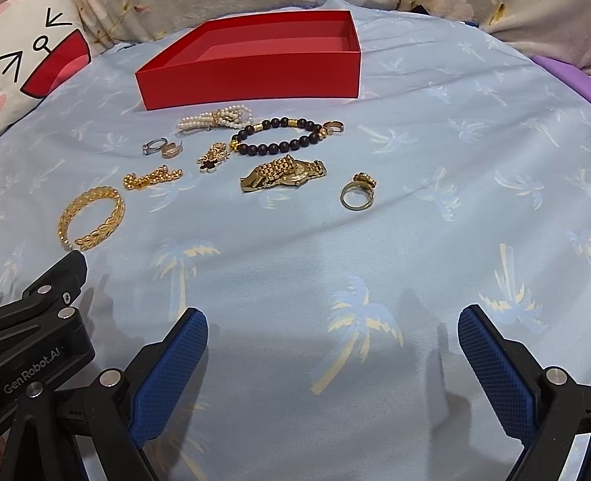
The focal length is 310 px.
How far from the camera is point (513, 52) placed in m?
0.417

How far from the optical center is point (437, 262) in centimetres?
15.3

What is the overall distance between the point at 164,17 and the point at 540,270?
77.5 cm

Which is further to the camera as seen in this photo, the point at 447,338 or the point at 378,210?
the point at 378,210

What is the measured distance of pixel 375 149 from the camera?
0.739 ft

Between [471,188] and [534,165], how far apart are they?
0.085 m

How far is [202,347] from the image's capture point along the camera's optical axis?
11.5 centimetres

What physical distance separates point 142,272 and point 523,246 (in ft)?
0.736

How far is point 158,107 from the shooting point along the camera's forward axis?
0.309 meters

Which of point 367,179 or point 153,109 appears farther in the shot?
point 153,109

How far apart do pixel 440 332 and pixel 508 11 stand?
0.687m

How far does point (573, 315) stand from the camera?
0.387 ft

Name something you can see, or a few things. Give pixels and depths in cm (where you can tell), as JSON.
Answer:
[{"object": "gold watch", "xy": [283, 174], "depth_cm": 20.2}, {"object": "empty red box", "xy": [250, 79], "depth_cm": 27.9}, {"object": "dark bead bracelet", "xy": [278, 136]}, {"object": "gold ring", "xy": [358, 193]}, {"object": "gold cuff bangle", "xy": [91, 218]}]

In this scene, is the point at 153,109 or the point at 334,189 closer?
the point at 334,189

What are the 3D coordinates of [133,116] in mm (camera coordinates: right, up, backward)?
(-192, 138, -308)

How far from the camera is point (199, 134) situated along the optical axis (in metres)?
0.261

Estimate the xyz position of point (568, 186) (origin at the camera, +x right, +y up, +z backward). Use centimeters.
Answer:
(22.5, 4.3, -18.4)

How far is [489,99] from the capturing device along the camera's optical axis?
288mm
